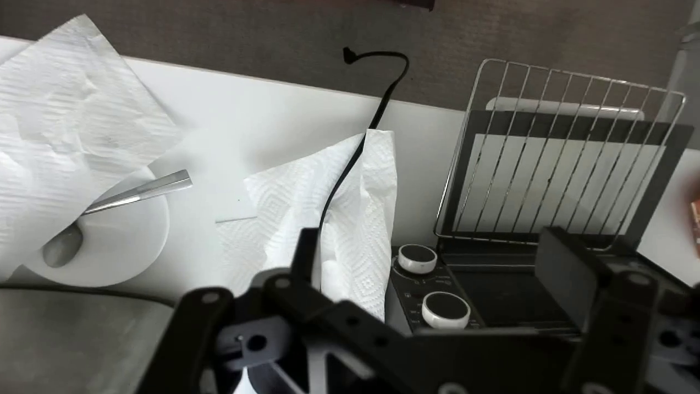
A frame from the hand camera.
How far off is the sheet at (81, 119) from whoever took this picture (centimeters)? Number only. 41.7
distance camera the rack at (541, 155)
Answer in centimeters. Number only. 45.7
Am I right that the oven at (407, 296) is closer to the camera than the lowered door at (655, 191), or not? yes
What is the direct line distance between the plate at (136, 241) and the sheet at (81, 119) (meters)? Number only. 0.141
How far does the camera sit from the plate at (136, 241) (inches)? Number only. 18.1
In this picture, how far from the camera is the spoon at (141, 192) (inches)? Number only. 17.4
